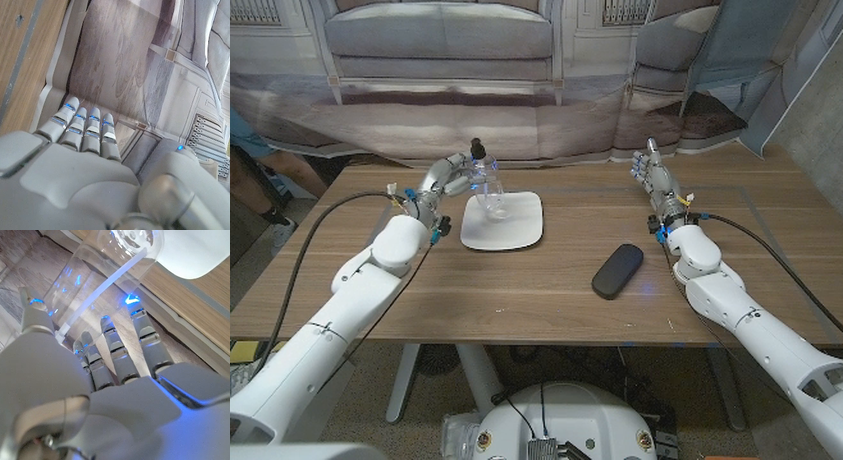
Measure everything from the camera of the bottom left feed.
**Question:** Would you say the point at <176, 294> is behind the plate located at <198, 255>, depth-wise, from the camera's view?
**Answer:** yes

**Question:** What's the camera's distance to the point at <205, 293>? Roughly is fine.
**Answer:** ~11 in

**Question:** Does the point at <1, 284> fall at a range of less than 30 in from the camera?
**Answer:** yes

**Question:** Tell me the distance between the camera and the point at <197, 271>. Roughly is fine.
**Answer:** ~9 in

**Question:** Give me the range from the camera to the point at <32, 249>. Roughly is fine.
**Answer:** ~16 in

